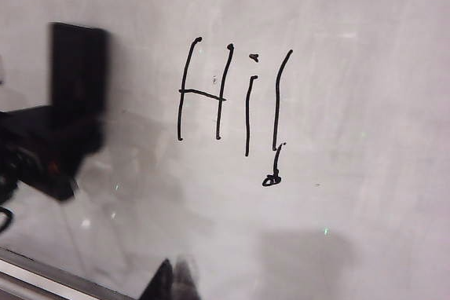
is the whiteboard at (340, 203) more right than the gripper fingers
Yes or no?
Yes.
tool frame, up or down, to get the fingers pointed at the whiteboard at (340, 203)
Down.
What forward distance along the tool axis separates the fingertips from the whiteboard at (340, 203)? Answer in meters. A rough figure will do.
0.17 m.
